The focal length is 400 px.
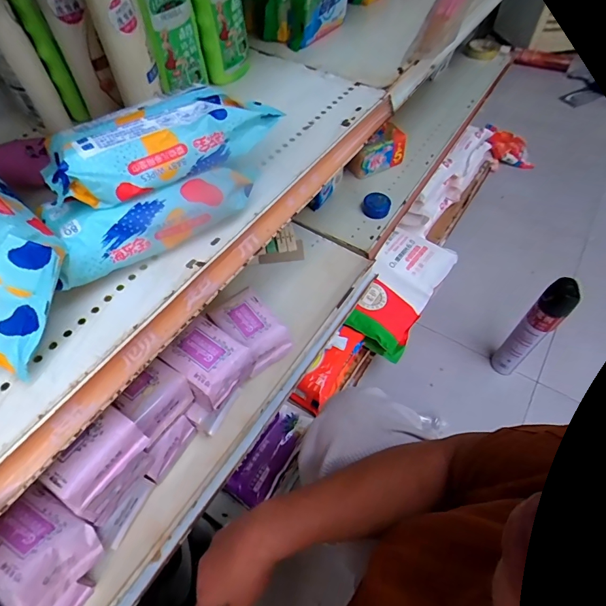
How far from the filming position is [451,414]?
1.019 metres

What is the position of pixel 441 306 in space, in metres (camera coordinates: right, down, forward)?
(0.514, 0.015, 1.474)

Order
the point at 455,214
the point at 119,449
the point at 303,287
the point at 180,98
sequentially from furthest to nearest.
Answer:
the point at 455,214
the point at 303,287
the point at 119,449
the point at 180,98

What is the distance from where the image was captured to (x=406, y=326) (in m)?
0.971

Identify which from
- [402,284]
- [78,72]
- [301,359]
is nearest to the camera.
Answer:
[78,72]

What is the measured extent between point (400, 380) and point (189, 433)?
68.1 centimetres

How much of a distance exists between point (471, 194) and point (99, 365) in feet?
4.417

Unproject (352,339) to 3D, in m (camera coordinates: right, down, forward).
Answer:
(0.113, 0.084, 0.916)

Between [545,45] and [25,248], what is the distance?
2.810 metres

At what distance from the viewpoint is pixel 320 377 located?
2.818 feet

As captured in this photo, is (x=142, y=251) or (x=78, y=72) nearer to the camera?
(x=142, y=251)

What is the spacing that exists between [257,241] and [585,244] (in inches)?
54.02

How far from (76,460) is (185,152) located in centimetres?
27.0

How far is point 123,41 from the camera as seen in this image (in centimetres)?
34.9

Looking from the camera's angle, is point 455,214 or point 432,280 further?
point 455,214

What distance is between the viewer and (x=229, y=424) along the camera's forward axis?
0.569 m

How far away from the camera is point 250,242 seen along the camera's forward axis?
14.54 inches

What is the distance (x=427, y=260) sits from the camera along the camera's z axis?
1068 mm

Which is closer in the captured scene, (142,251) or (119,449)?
(142,251)

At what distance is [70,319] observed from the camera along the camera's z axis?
299 millimetres

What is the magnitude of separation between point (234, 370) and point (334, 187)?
0.480 m

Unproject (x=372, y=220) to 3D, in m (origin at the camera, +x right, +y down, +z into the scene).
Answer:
(0.136, -0.161, 0.780)

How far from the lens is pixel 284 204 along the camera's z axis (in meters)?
0.395
